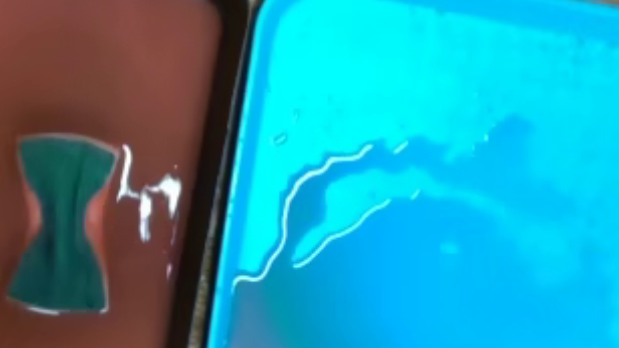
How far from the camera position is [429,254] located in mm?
409

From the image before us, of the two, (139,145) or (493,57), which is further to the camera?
(493,57)

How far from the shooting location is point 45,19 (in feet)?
1.10

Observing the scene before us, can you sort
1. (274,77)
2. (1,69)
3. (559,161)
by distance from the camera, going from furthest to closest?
(559,161) > (274,77) > (1,69)

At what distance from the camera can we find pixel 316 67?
0.39 m

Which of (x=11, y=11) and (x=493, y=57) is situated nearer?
(x=11, y=11)

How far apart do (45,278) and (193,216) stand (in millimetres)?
89

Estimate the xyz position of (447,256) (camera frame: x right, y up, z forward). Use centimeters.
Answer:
(8.1, -5.0, 41.2)

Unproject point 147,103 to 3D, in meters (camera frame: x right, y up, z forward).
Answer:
(-0.089, 0.039, 0.354)

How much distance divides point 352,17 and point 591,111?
0.530 ft

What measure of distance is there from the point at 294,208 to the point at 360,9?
119mm

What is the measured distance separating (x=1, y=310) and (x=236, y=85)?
7.08 inches

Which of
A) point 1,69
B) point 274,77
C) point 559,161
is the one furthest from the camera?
point 559,161

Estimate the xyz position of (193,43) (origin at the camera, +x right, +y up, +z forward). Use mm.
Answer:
(-64, 72, 361)

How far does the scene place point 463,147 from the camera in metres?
0.41

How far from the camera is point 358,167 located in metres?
0.39

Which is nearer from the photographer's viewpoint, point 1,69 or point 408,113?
point 1,69

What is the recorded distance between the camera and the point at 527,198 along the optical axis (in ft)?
1.40

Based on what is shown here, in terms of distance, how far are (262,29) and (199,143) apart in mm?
71

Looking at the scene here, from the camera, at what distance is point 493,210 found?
16.55 inches

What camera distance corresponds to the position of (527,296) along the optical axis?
0.43m

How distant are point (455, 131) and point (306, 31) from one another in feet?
0.35

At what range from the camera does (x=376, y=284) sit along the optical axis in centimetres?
39.9
